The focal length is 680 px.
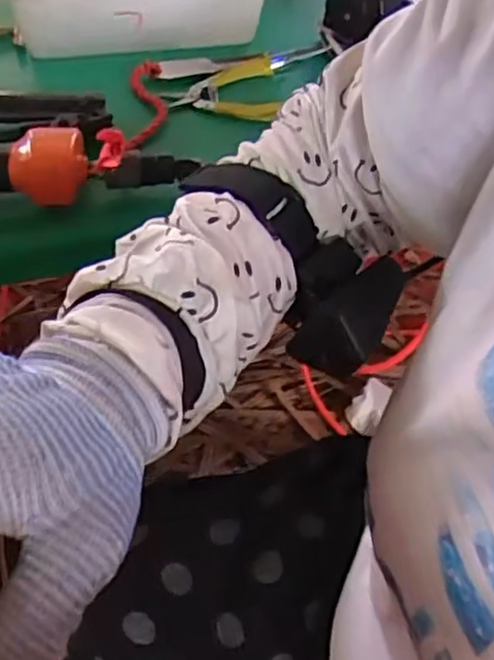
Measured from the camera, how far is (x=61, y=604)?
182 mm

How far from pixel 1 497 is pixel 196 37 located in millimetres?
624

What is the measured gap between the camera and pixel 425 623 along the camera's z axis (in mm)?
245

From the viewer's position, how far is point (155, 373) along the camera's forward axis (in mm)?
235

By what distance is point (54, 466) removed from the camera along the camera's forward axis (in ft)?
0.60

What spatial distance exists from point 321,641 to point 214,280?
0.816ft

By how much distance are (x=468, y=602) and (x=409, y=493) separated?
0.04m

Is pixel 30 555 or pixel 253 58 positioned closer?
pixel 30 555

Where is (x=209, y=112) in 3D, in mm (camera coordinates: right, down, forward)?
(-35, -198, 614)

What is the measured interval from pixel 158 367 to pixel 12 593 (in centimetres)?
8.7

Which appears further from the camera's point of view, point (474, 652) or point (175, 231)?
point (175, 231)

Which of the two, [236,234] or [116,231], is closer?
[236,234]

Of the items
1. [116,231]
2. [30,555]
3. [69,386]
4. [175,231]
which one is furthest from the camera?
[116,231]

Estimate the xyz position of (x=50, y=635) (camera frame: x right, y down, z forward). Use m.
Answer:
(-0.053, 0.081, 0.180)

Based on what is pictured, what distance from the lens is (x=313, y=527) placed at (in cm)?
44.7

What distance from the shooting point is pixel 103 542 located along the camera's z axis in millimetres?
189

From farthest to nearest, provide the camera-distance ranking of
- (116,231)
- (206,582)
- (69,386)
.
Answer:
(116,231), (206,582), (69,386)

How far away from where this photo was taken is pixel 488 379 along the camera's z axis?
22.3 centimetres

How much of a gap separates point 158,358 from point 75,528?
7.0 centimetres

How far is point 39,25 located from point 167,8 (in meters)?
0.13

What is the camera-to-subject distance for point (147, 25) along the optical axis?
26.13 inches

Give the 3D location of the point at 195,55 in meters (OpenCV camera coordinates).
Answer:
(-0.053, -0.273, 0.668)

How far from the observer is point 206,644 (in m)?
0.42
